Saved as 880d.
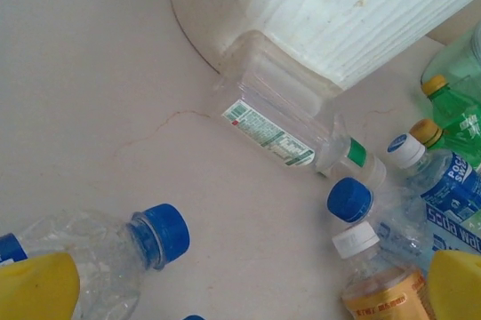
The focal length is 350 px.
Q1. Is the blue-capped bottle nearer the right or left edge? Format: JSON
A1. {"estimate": "left"}

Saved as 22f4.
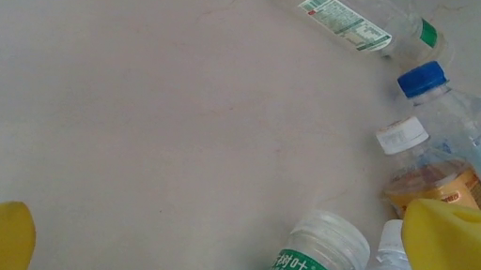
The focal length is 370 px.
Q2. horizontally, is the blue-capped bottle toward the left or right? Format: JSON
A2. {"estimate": "right"}

